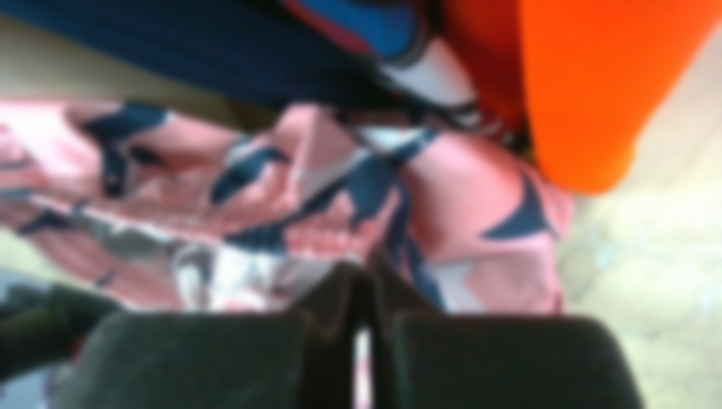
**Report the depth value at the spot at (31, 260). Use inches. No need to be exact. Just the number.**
17

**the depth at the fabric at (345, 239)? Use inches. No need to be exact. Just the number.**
5

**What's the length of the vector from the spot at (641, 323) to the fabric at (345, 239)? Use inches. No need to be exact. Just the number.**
8

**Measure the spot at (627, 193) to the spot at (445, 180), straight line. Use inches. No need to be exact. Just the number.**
5

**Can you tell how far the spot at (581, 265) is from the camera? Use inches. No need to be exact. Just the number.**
9

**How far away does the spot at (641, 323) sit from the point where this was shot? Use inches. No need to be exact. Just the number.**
9

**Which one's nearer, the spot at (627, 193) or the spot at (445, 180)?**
spot at (445, 180)

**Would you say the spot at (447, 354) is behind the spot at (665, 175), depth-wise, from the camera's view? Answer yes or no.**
no

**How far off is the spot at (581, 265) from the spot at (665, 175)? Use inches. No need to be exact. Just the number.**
3

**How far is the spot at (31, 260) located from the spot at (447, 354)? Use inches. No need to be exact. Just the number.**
22

